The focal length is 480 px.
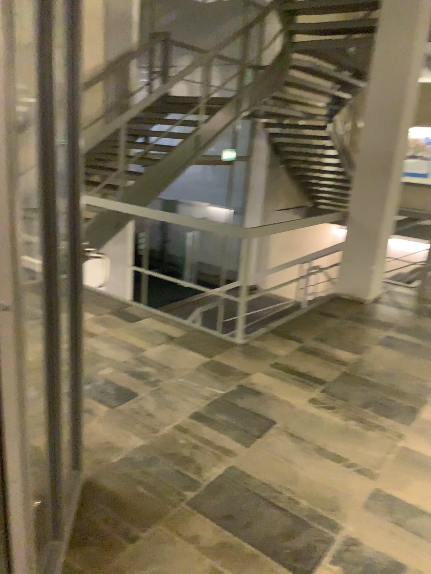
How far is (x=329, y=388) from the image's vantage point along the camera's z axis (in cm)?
311

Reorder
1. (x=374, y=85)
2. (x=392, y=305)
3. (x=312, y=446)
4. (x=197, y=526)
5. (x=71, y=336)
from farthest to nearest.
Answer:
(x=392, y=305) > (x=374, y=85) > (x=312, y=446) > (x=197, y=526) > (x=71, y=336)

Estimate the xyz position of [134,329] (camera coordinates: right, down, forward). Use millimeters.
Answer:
(-626, 384, 3740)

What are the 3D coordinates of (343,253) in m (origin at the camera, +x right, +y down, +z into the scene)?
(1.32, -0.28, 4.89)

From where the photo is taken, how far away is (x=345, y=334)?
4062mm

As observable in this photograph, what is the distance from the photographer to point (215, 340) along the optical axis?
12.2 ft

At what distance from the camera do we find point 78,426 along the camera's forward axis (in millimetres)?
1865

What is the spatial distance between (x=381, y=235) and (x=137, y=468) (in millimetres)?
3657

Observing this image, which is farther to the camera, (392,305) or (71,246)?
(392,305)

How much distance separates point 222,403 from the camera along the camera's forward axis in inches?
111

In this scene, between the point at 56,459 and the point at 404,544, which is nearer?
the point at 56,459

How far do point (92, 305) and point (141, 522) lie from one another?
2.50 m

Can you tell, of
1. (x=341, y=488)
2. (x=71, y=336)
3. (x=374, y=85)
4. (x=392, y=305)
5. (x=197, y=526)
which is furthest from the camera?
(x=392, y=305)

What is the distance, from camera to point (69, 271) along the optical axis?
148 centimetres

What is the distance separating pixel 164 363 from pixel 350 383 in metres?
1.26

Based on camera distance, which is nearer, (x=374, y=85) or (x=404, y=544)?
(x=404, y=544)

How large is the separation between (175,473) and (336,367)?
5.35ft

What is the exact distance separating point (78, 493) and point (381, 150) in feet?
13.3

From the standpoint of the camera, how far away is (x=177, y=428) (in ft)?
8.36

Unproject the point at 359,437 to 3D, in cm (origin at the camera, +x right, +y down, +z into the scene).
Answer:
(78, 85, 259)

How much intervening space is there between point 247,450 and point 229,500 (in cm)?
38

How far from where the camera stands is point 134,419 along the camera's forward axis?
2.59 meters

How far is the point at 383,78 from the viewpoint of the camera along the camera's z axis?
4.43 meters
